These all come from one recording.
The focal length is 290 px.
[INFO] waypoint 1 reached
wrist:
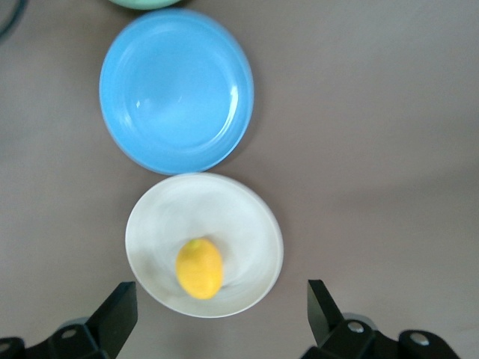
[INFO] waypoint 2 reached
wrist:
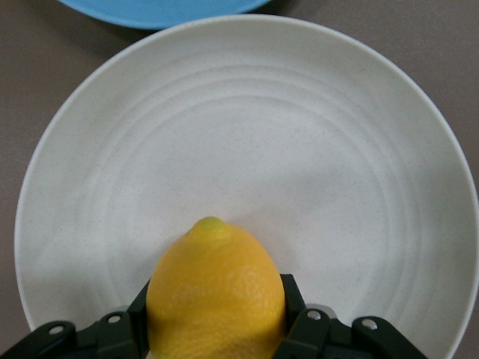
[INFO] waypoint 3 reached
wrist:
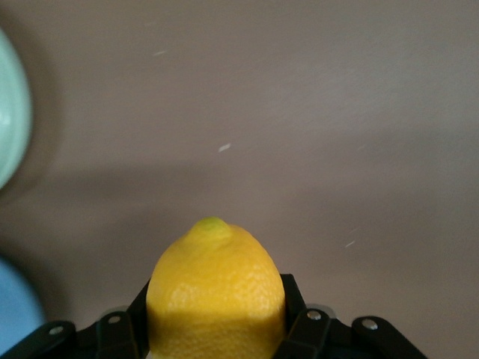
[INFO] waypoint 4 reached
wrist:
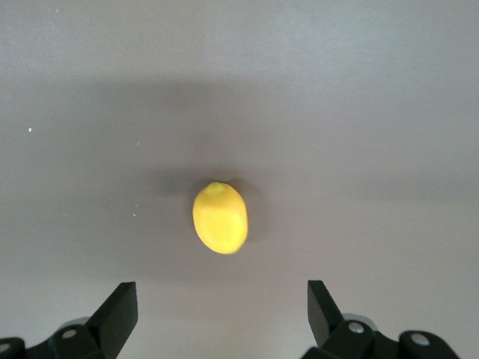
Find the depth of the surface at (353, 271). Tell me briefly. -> Maybe 39.7 cm.
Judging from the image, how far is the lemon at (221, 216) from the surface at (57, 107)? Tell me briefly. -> Close to 22.8 cm.
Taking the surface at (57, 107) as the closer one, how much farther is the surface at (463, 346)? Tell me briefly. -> Depth difference is 10.6 cm.
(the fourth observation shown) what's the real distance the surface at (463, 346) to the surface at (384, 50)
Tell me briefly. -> I get 45.4 cm.
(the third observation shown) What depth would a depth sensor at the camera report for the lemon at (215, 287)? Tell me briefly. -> About 11.4 cm from the camera.
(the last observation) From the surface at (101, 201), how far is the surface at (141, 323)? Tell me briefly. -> Approximately 21.0 cm.
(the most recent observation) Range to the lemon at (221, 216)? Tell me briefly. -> The camera is 31.8 cm from the lemon at (221, 216).
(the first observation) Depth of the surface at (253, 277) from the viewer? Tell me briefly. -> Depth: 43.4 cm.
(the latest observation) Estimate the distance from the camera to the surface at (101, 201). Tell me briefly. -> I'd say 37.3 cm.
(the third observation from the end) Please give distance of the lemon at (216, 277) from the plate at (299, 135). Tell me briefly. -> Roughly 9.3 cm in a straight line.
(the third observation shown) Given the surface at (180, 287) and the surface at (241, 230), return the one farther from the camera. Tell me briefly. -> The surface at (241, 230) is farther.
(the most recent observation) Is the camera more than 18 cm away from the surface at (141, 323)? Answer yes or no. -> Yes
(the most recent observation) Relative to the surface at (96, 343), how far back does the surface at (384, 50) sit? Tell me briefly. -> Depth difference is 18.7 cm.
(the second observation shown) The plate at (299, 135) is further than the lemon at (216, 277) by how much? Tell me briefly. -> Close to 5.2 cm.
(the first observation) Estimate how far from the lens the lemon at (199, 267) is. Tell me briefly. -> I'd say 39.3 cm.
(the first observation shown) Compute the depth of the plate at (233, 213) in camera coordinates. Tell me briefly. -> It's 41.8 cm away.
